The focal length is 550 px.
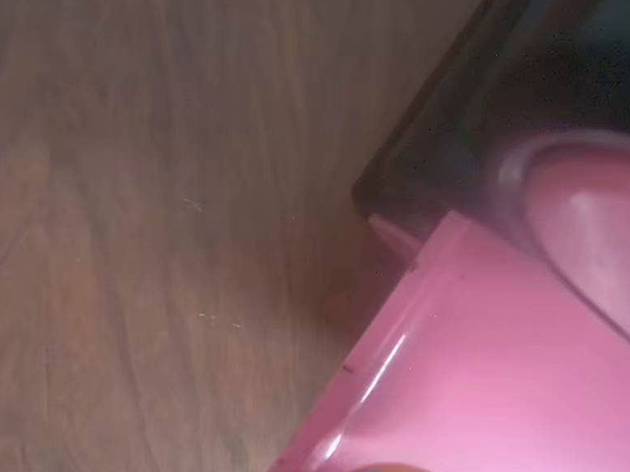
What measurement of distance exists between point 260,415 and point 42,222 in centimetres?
9.8

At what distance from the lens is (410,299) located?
104 millimetres

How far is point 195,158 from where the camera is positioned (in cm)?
20.5

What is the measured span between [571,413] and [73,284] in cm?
16.8

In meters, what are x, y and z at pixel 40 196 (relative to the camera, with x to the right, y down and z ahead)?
(-0.091, -0.011, 0.204)

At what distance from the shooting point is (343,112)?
0.678 ft

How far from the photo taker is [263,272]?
20.6 cm

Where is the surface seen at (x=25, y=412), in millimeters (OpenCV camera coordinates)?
(-99, 59, 204)

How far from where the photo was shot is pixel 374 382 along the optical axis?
4.48 inches

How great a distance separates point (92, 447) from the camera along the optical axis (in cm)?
20.5

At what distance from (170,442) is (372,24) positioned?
0.529 feet

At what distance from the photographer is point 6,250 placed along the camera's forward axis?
0.204 metres

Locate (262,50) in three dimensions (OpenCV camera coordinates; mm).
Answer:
(-17, -60, 206)

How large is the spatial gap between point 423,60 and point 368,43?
0.070 feet

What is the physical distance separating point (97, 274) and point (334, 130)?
0.315ft

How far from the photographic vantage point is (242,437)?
206 mm

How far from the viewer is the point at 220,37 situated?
206 mm

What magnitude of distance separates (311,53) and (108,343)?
0.396ft
